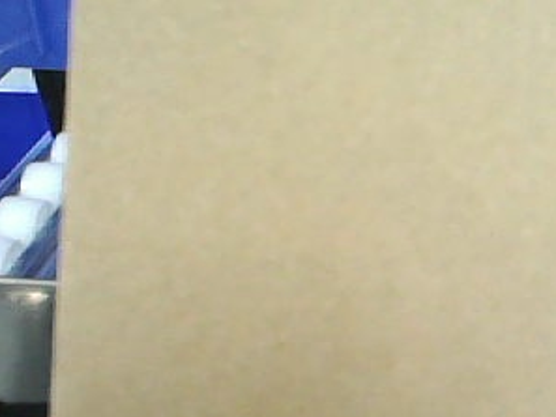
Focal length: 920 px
<question>How far does the spot at 70,380 sit from the cardboard box at 324,217?</question>
<answer>About 1.1 inches.</answer>
<question>Tell me the distance between the camera and the cardboard box at 324,217.</question>
<answer>Approximately 3.4 inches.</answer>
<question>Depth reading at the spot at 530,320?</question>
<answer>Estimated at 3.3 inches.</answer>
<question>So how far away from us is the spot at 497,174 in this picture?</question>
<answer>It's 3.3 inches away.</answer>
<question>Range to the spot at 347,414?</question>
<answer>About 3.3 inches.</answer>
<question>What is the distance between the camera and the spot at 178,148?</question>
<answer>I'd estimate 3.4 inches.</answer>
